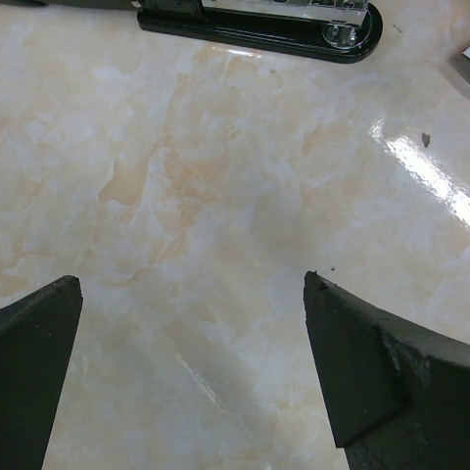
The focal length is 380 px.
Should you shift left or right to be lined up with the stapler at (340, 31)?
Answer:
right
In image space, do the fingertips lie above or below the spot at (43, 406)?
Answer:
above
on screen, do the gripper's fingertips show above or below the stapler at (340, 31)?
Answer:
below
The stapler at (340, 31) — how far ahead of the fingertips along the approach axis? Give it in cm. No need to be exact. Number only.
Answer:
16
